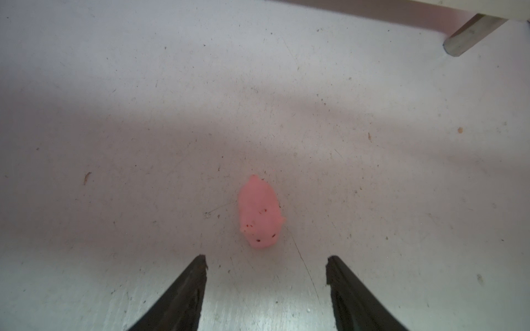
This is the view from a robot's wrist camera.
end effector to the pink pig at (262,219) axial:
3.5 cm
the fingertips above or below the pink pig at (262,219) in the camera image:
below
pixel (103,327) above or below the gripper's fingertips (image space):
below
